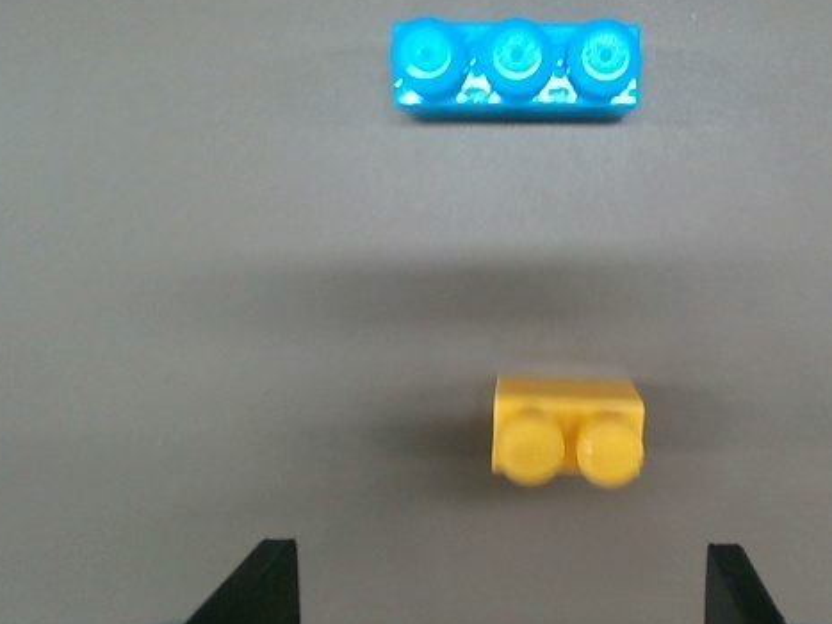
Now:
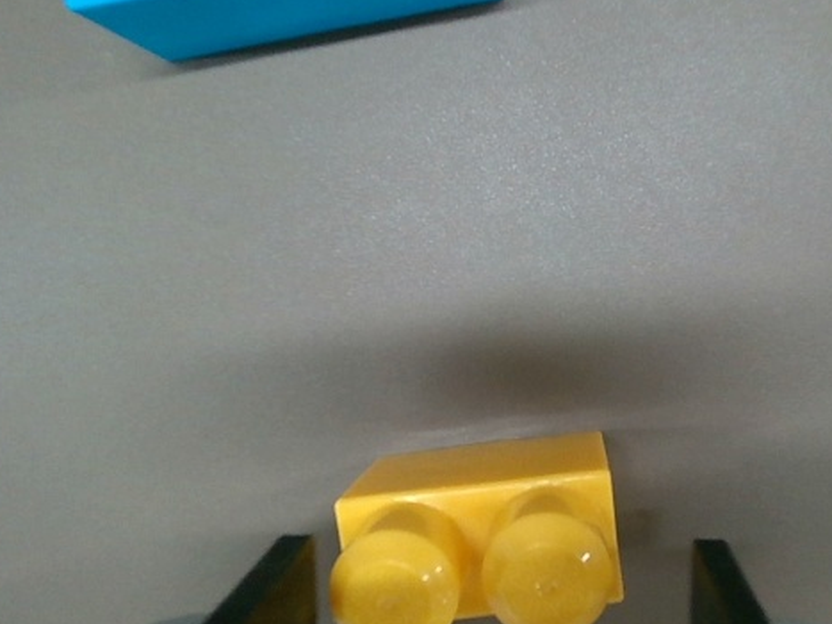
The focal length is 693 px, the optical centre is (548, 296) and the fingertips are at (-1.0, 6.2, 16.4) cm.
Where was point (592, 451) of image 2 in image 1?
[630, 391]
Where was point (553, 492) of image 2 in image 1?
[611, 412]
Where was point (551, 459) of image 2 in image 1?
[609, 392]
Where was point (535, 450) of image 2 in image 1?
[596, 387]
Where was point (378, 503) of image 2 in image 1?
[518, 404]
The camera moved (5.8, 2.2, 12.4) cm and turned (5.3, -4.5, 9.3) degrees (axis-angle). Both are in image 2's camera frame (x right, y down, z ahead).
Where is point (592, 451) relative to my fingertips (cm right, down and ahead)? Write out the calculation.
Match in image 1: (630, 391)
Lens distortion: small
Corrected for the turn = (630, 391) rotated by (-5.3, 4.5, -9.3) degrees = (708, 439)
Parallax in x = 708 − 592 = 116 px
Pixels from centre = 708 − 548 = 160 px
Depth = (focal length × move right − pixels from centre × move ahead) ÷ parallax = (693 × 5.8 − 160 × 12.4) ÷ 116 = (4019.4 − 1984) ÷ 116 = 2035.4 ÷ 116 = 17.5 cm
Right of the camera = (x − centre x) × depth ÷ focal length = (592 − 548) × 17.5 ÷ 693 = 1.1 cm
Down from the camera = (y − centre y) × depth ÷ focal length = (451 − 296) × 17.5 ÷ 693 = 3.9 cm
Offset = (right, down, depth) − fingertips = (1.1, 3.9, 17.5) − (-1.0, 6.2, 16.4) = (2.1, -2.3, 1.1) cm
Between the fingers? no
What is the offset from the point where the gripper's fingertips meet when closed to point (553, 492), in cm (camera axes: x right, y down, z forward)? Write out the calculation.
Match in image 1: (611, 412)
Lens distortion: small
Corrected for the turn = (611, 412) rotated by (-5.3, 4.5, -9.3) degrees = (692, 464)
Parallax in x = 692 − 553 = 139 px
Pixels from centre = 692 − 548 = 144 px
Depth = (focal length × move right − pixels from centre × move ahead) ÷ parallax = (693 × 5.8 − 144 × 12.4) ÷ 139 = (4019.4 − 1785.6) ÷ 139 = 2233.8 ÷ 139 = 16.1 cm
Right of the camera = (x − centre x) × depth ÷ focal length = (553 − 548) × 16.1 ÷ 693 = 0.1 cm
Down from the camera = (y − centre y) × depth ÷ focal length = (492 − 296) × 16.1 ÷ 693 = 4.6 cm
Offset = (right, down, depth) − fingertips = (0.1, 4.6, 16.1) − (-1.0, 6.2, 16.4) = (1.1, -1.6, -0.3) cm
Between the fingers? maybe
